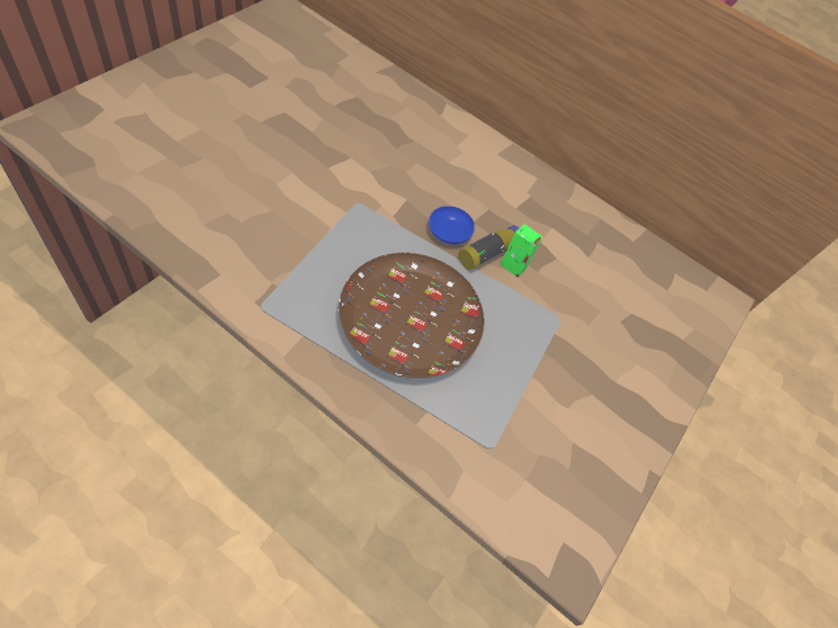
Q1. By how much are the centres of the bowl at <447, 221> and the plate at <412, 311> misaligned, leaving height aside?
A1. 22.2 cm

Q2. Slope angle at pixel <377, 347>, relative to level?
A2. 1 deg

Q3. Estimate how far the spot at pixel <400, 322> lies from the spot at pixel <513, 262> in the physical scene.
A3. 25.1 cm

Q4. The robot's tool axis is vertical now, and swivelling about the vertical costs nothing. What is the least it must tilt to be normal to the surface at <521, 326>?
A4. 0 deg

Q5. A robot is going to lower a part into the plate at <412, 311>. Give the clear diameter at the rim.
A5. 24.6 cm

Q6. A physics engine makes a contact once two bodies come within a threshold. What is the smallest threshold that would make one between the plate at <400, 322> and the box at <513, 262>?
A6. 9.8 cm

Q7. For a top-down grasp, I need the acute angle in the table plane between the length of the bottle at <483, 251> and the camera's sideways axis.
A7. 38 deg

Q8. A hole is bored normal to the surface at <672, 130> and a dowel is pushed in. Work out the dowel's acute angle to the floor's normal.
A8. 90 deg

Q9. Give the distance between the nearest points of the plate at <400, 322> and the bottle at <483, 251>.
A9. 3.2 cm

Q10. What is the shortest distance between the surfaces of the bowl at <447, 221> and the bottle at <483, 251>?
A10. 1.4 cm

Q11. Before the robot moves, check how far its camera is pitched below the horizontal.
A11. 56 deg

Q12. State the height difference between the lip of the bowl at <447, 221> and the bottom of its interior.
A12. 2.0 cm

